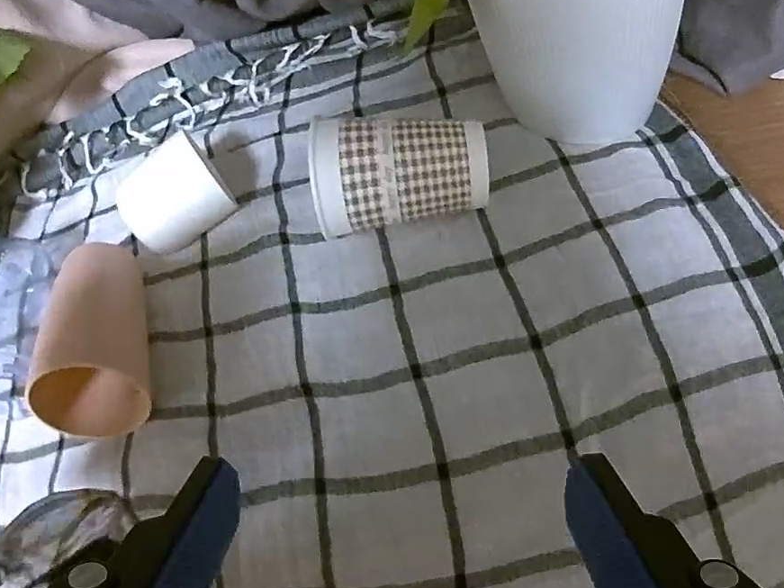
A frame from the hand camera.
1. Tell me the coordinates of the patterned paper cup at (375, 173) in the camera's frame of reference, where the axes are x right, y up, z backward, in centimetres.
-1.2, 7.4, -27.8
